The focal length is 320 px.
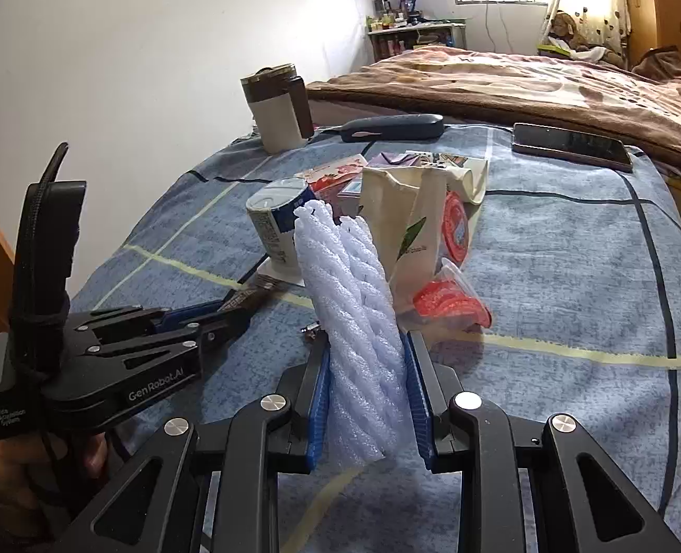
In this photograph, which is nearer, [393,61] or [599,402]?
[599,402]

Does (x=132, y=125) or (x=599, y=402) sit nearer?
(x=599, y=402)

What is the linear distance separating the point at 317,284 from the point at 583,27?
286.6cm

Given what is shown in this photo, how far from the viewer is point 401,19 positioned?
1925 mm

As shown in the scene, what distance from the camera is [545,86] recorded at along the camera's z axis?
2.424 feet

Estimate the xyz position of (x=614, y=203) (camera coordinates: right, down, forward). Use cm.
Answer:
(23.8, -6.1, 20.1)

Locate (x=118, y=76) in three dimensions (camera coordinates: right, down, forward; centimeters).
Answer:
(-89.6, -76.2, 85.8)

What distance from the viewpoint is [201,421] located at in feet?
0.53

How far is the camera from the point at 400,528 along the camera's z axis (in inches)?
3.93

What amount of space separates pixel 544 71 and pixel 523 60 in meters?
0.49

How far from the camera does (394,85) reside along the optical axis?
30.44 inches

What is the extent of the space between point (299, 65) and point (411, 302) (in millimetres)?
1950

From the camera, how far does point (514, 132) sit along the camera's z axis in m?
0.33

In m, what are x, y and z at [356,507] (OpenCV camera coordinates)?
(0.005, 0.097, 0.110)

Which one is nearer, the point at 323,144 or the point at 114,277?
the point at 114,277

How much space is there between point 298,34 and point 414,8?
1.31 metres

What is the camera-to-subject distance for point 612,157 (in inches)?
10.06

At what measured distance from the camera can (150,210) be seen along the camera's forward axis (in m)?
0.41

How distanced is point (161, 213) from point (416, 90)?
0.63 m

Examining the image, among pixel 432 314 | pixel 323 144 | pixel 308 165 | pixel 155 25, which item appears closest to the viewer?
pixel 432 314

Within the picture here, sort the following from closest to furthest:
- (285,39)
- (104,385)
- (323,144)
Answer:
1. (104,385)
2. (323,144)
3. (285,39)

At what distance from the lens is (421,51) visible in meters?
1.41

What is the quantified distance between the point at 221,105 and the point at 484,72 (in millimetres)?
1178
